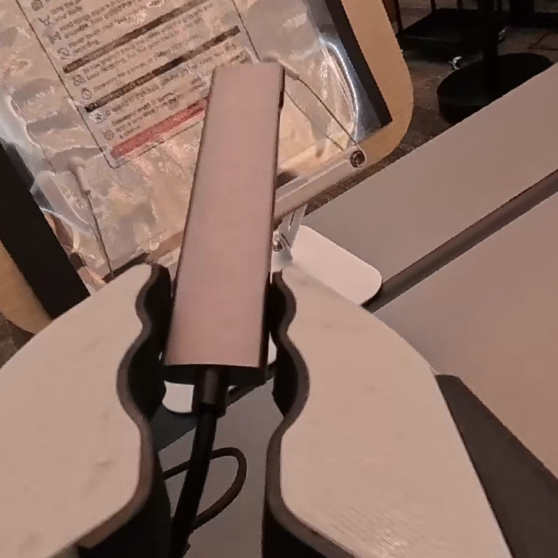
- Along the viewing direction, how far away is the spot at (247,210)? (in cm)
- 13.5 cm.
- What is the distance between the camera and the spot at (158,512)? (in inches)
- 3.0 in.
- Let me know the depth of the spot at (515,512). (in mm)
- 73 mm.
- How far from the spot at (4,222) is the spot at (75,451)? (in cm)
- 32.9 cm.
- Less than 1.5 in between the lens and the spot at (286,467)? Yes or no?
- No.
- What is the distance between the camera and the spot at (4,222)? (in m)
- 0.362 m.
